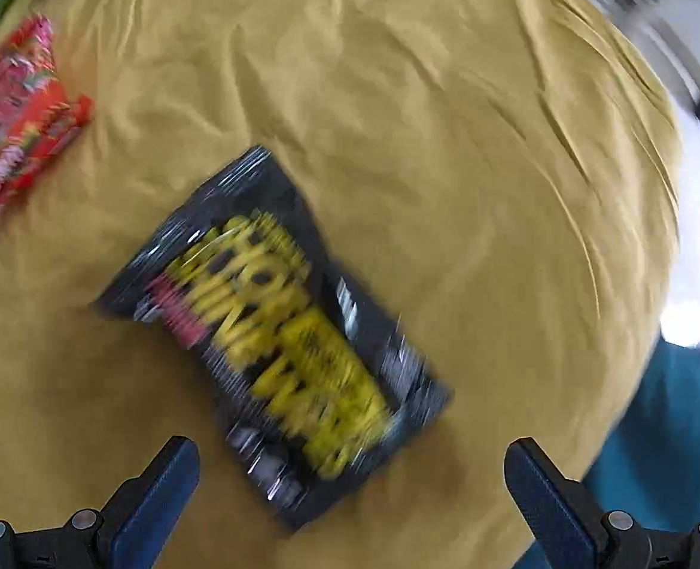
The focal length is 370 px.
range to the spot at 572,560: 2.1 inches
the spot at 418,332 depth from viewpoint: 5.1 inches
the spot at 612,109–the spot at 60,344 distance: 11.4 inches
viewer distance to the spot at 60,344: 4.9 inches
